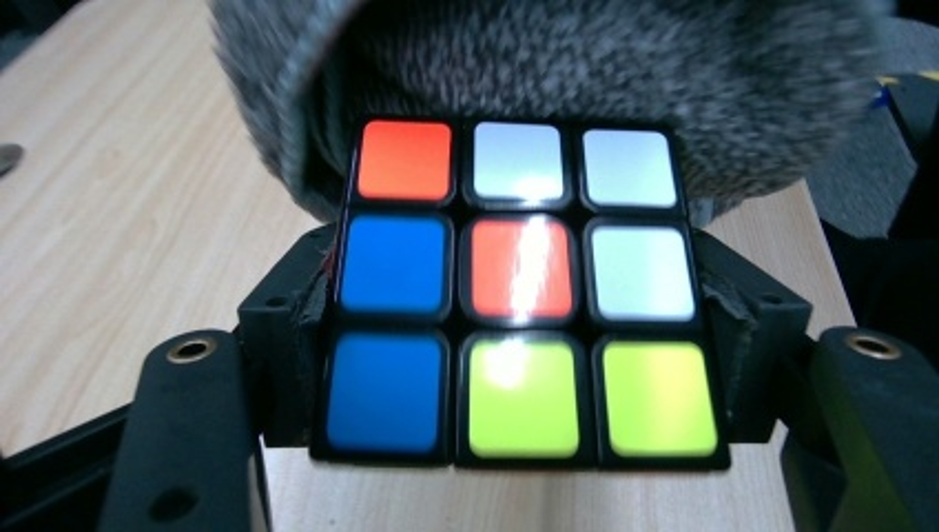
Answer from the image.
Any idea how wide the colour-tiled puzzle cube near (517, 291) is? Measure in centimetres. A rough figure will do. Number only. 6
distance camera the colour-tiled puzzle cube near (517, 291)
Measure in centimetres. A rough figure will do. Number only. 8
